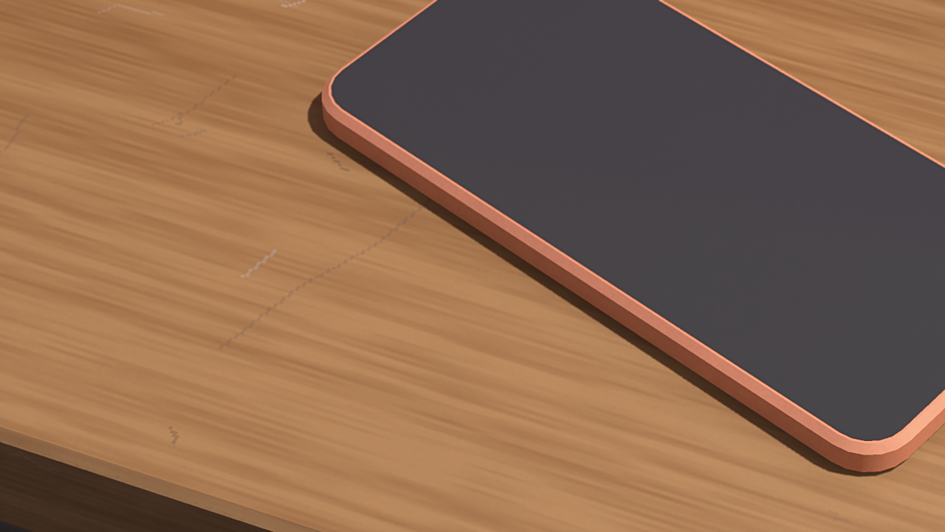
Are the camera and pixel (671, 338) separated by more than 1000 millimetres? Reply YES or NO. NO.
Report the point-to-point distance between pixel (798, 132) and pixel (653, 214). 37 millimetres.
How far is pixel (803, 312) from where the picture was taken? 573 millimetres.
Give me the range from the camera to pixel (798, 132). 606 millimetres.
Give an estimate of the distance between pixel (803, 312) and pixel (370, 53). 112 millimetres.
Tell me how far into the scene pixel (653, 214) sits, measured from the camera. 591 millimetres.
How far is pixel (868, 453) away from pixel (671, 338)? 45 millimetres.
